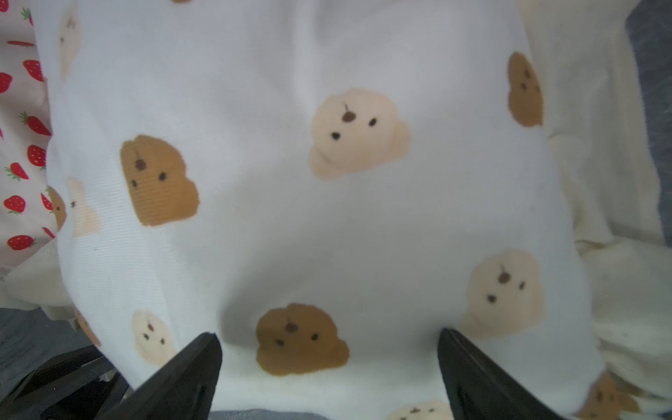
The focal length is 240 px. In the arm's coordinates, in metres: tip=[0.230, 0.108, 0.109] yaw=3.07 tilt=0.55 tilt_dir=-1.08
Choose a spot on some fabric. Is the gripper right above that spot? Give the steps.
Fabric: pixel (304, 181)
Spot straight below the gripper: (334, 338)
Error right in the picture ≈ -0.008 m
Error up in the picture ≈ 0.060 m
Picture right, in the arm's axes = (cos(yaw), sin(yaw)) = (cos(3.07), sin(3.07)) = (-0.997, 0.072)
Picture up, in the arm's axes = (-sin(yaw), cos(yaw)) = (-0.072, -0.997)
Move = error right · picture right + error up · picture up = -0.008 · (-0.997, 0.072) + 0.060 · (-0.072, -0.997) = (0.004, -0.060) m
Goal = tip + move = (0.230, 0.108) + (0.004, -0.060) = (0.234, 0.048) m
Length of the move = √(0.004² + (-0.060)²) = 0.060 m
Lined up (within 0.02 m)? 0.060 ≥ 0.02, so no
